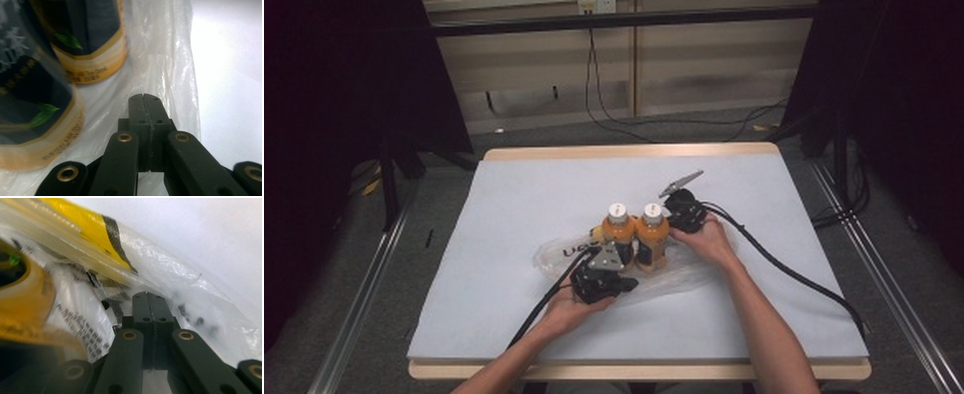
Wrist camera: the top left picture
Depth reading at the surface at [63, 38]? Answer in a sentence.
Along the camera's viewing axis, the surface at [63, 38] is 91mm out.
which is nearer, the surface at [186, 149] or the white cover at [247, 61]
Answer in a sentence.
Of the surface at [186, 149] and the white cover at [247, 61], the camera is closer to the surface at [186, 149].
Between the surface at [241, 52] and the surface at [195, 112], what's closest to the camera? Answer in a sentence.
Of the two, the surface at [241, 52] and the surface at [195, 112], the one nearest the camera is the surface at [195, 112].
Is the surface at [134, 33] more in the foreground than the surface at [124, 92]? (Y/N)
N
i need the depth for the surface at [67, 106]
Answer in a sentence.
The distance from the camera to the surface at [67, 106] is 83mm.
